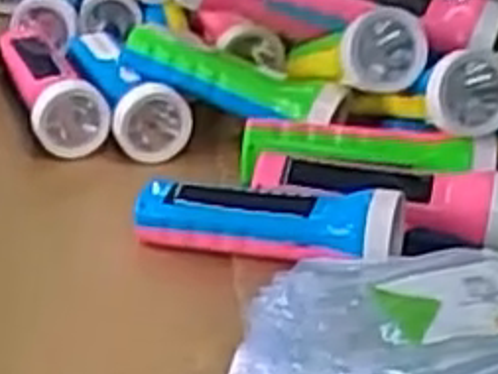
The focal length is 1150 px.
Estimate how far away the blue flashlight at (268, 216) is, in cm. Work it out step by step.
Endpoints: (132, 216), (404, 230)
True size ≈ 16.8 cm
Size in pixels = sqrt((404 - 132)^2 + (230 - 216)^2) = 272 px
Depth = focal length * true size / size in pixels = 1150 * 16.8 / 272 = 71.0 cm
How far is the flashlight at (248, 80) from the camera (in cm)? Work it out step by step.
Endpoints: (122, 46), (334, 117)
True size ≈ 15.8 cm
Size in pixels = sqrt((334 - 122)^2 + (117 - 46)^2) = 224 px
Depth = focal length * true size / size in pixels = 1150 * 15.8 / 224 = 81.1 cm
